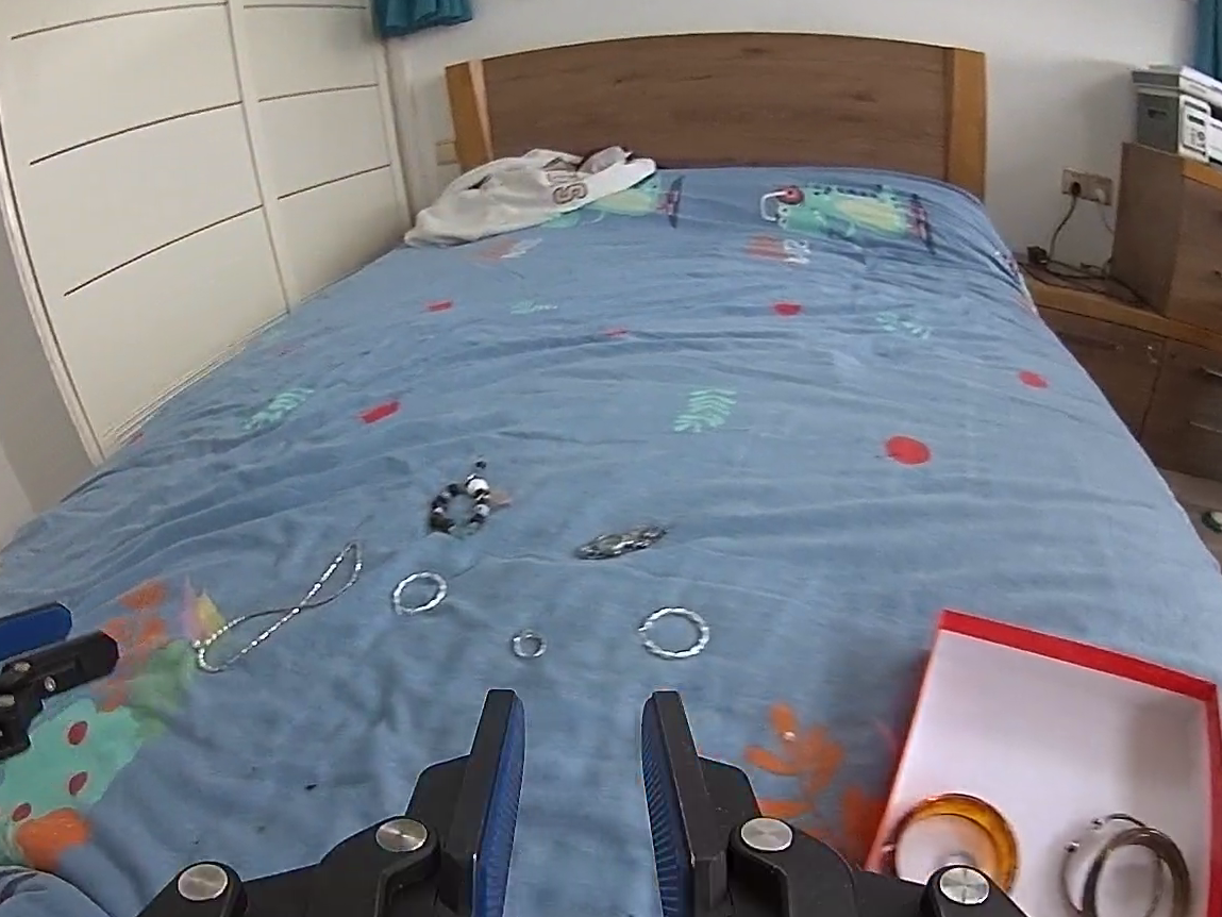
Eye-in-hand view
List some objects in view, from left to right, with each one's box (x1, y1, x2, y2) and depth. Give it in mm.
- white cloth: [404, 147, 656, 246], 1465 mm
- amber bangle: [882, 793, 1019, 893], 260 mm

